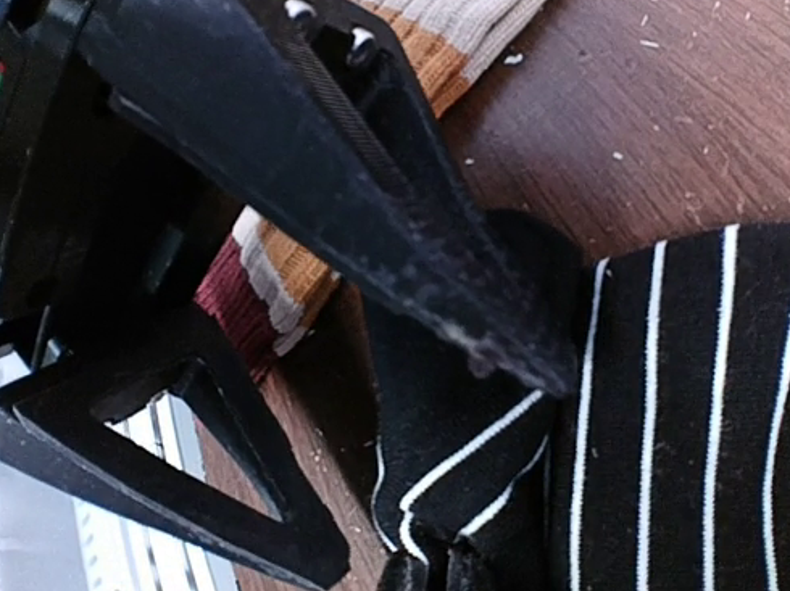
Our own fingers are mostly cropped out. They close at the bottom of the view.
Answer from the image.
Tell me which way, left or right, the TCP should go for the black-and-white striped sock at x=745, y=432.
The black-and-white striped sock at x=745, y=432 lies to the gripper's right.
